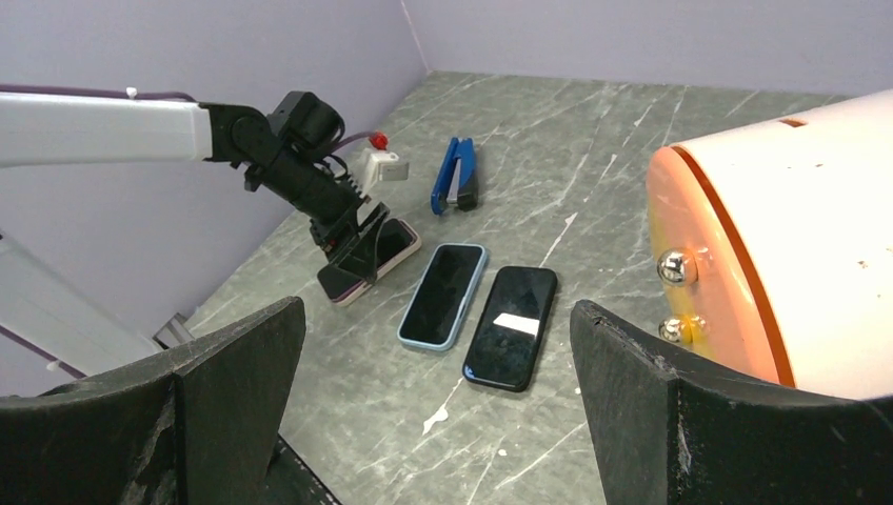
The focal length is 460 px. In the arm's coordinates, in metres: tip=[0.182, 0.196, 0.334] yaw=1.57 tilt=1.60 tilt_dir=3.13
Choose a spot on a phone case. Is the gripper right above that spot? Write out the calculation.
Phone case: pixel (448, 344)
Where the gripper would land: below the image
Gap right in the image ≈ -0.135 m
Gap up in the image ≈ 0.186 m
Image right, in the arm's axes = (cos(yaw), sin(yaw)) = (cos(1.57), sin(1.57)) = (0.001, 1.000)
Image up, in the arm's axes = (-sin(yaw), cos(yaw)) = (-1.000, 0.001)
Move = gap right × image right + gap up × image up = -0.135 × (0.001, 1.000) + 0.186 × (-1.000, 0.001) = (-0.186, -0.135) m
Goal = tip + move = (0.182, 0.196) + (-0.186, -0.135) = (-0.004, 0.061) m
Distance to move = √((-0.186)² + (-0.135)²) = 0.230 m
Lined up (within 0.02 m)? 0.230 ≥ 0.02, so no
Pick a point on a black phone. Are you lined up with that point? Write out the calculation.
Black phone: pixel (503, 349)
Where the gripper would land: below the image
Gap right in the image ≈ -0.069 m
Gap up in the image ≈ 0.165 m
Image right, in the arm's axes = (cos(yaw), sin(yaw)) = (cos(1.57), sin(1.57)) = (0.001, 1.000)
Image up, in the arm's axes = (-sin(yaw), cos(yaw)) = (-1.000, 0.001)
Move = gap right × image right + gap up × image up = -0.069 × (0.001, 1.000) + 0.165 × (-1.000, 0.001) = (-0.165, -0.069) m
Goal = tip + move = (0.182, 0.196) + (-0.165, -0.069) = (0.017, 0.127) m
Distance to move = √((-0.165)² + (-0.069)²) = 0.179 m
Lined up (within 0.02 m)? 0.179 ≥ 0.02, so no
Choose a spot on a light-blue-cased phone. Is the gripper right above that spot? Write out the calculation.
Light-blue-cased phone: pixel (454, 270)
Where the gripper would land: below the image
Gap right in the image ≈ -0.126 m
Gap up in the image ≈ 0.289 m
Image right, in the arm's axes = (cos(yaw), sin(yaw)) = (cos(1.57), sin(1.57)) = (0.001, 1.000)
Image up, in the arm's axes = (-sin(yaw), cos(yaw)) = (-1.000, 0.001)
Move = gap right × image right + gap up × image up = -0.126 × (0.001, 1.000) + 0.289 × (-1.000, 0.001) = (-0.289, -0.126) m
Goal = tip + move = (0.182, 0.196) + (-0.289, -0.126) = (-0.107, 0.070) m
Distance to move = √((-0.289)² + (-0.126)²) = 0.315 m
Lined up (within 0.02 m)? 0.315 ≥ 0.02, so no
